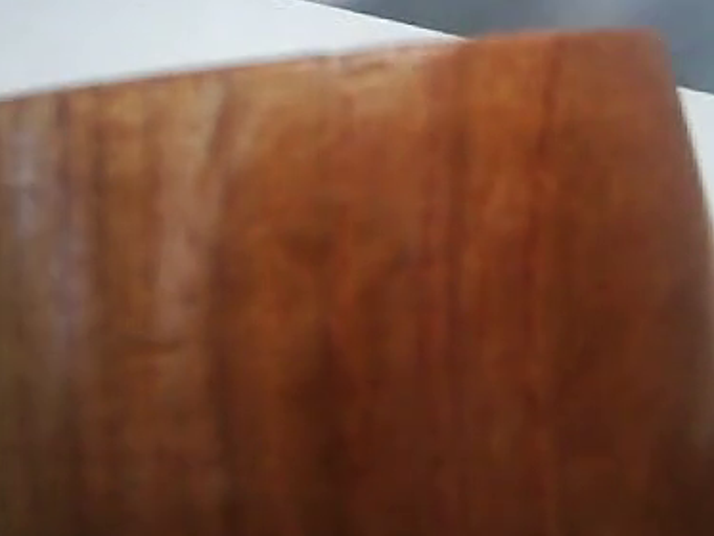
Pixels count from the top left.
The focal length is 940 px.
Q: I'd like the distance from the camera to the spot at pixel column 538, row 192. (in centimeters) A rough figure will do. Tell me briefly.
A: 7 cm.
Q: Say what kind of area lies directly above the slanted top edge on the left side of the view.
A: A plain white area lies above the slanted top edge on the left.
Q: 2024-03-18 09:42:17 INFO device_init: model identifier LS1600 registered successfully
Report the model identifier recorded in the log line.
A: The model identifier is LS1600.
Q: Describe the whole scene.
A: A glossy reddish-brown object with dark, wood-like vertical streaks fills most of the blurry close-up view. Behind it are a plain white area and a patch of grey in the upper right.
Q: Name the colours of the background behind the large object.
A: White and grey
